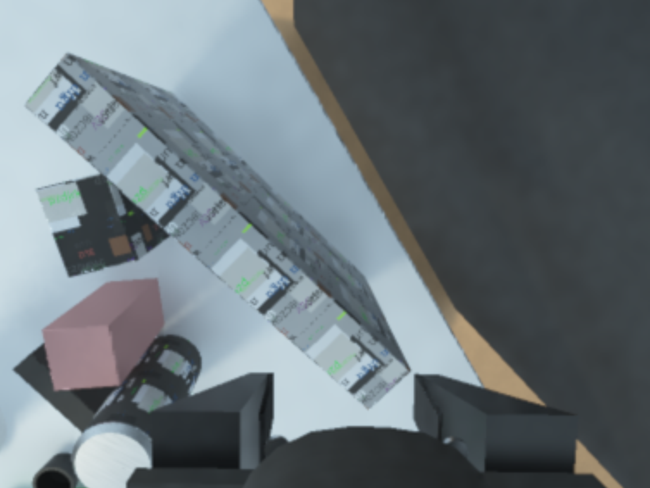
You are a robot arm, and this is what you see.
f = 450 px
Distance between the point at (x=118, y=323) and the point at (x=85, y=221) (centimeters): 8 cm
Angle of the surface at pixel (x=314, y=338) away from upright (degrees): 90°
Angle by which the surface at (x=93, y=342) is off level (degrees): 0°
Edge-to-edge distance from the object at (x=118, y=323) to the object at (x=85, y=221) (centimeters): 4 cm
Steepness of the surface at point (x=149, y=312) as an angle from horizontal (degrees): 90°
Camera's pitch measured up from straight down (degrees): 13°
